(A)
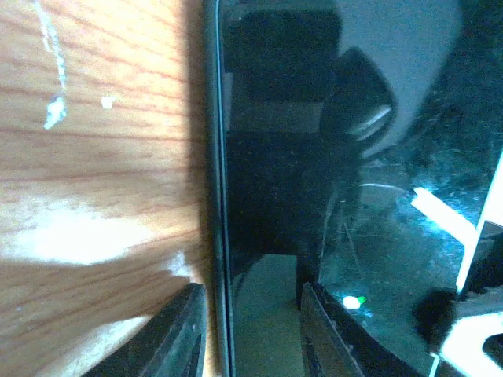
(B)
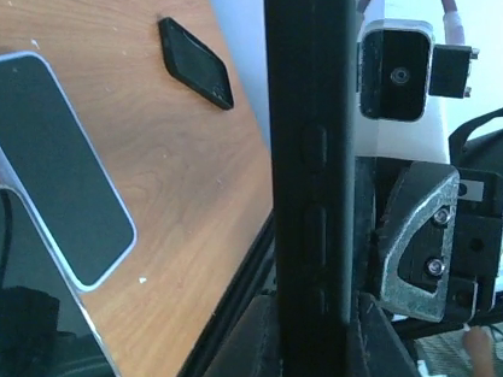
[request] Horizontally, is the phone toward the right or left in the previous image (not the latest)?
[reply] right
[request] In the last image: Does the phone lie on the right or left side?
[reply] left
